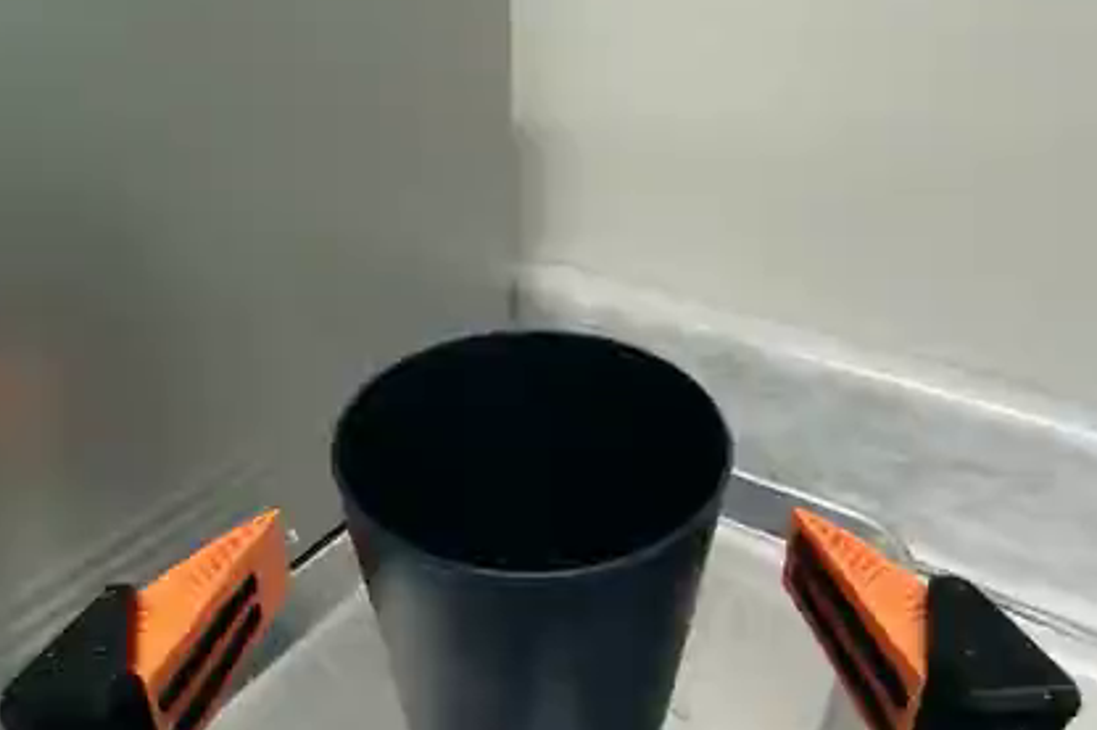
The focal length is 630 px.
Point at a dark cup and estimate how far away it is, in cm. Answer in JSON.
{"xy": [526, 475], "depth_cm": 19.4}
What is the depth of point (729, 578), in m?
0.318
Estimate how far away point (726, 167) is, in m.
0.338
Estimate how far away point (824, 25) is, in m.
0.287
